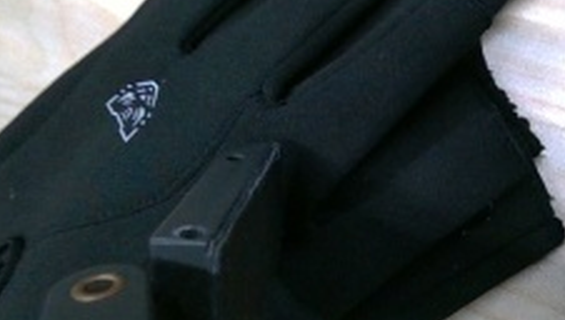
[INFO] pixel column 303, row 281 depth (from camera): 9.6 centimetres
[INFO] how much farther pixel column 103, row 93 is than pixel column 391, row 23: 3.2 centimetres
[INFO] pixel column 541, row 68 or pixel column 11, row 31 farther away: pixel column 11, row 31
[INFO] sensor-to-pixel column 126, row 213 distance: 11.3 centimetres
[INFO] pixel column 43, row 278 distance from viewpoint: 11.4 centimetres
[INFO] spatial distance pixel column 43, row 278 to pixel column 303, row 281: 5.2 centimetres
